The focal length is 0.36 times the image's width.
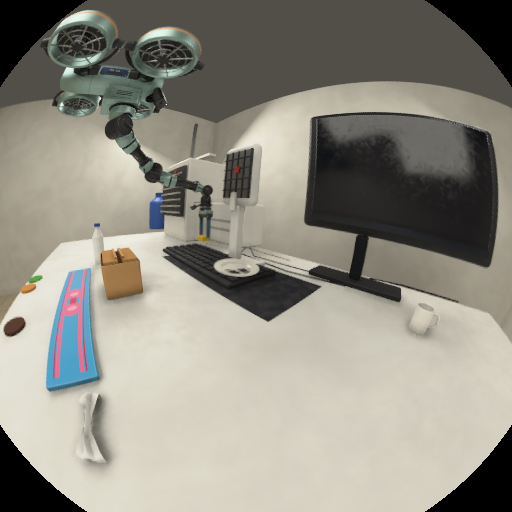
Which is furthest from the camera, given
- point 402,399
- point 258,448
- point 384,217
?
point 384,217

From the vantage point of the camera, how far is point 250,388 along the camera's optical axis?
27.1cm

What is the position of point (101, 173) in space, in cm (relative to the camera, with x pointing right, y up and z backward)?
(-223.0, 119.1, -181.7)

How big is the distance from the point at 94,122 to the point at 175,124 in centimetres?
141.5

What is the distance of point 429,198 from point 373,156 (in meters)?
0.297

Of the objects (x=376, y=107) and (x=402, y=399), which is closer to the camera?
(x=402, y=399)

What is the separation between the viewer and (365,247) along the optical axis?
731 mm

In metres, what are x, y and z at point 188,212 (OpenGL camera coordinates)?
(-0.551, 0.355, -1.413)

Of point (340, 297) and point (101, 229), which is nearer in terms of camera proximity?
point (340, 297)

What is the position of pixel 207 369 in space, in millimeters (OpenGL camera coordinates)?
(-94, -221, -304)

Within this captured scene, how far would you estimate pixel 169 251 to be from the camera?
3.409 ft

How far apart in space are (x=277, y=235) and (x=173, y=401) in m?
2.284

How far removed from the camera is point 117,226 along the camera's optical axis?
2.229 metres

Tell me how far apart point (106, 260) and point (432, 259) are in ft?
7.443

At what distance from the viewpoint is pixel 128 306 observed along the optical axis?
1.515 feet

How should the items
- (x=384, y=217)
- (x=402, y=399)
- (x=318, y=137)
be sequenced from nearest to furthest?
(x=402, y=399) → (x=384, y=217) → (x=318, y=137)

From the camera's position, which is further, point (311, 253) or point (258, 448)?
point (311, 253)

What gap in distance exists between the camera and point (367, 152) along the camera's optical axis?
614 millimetres

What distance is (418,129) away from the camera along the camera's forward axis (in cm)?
42.2

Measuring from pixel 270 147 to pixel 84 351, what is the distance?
270.9 cm

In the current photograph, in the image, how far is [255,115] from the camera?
2.325 meters

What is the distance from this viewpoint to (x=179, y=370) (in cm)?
28.7

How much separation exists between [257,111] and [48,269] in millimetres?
3142
